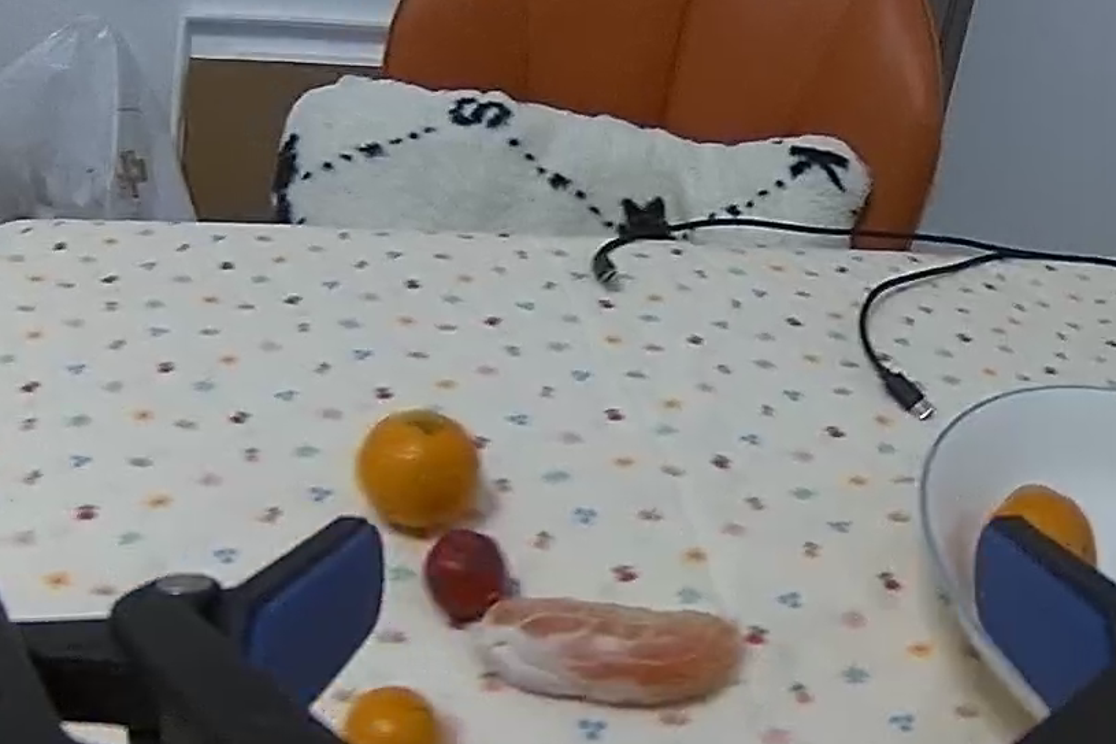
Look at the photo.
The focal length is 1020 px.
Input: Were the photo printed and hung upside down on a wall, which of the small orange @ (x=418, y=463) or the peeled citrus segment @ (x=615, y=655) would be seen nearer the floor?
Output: the small orange
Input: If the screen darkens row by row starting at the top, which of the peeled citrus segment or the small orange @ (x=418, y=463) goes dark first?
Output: the small orange
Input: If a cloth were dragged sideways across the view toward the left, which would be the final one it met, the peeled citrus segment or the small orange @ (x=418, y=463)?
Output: the small orange
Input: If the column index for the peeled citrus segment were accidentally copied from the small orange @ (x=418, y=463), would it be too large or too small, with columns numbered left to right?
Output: too small
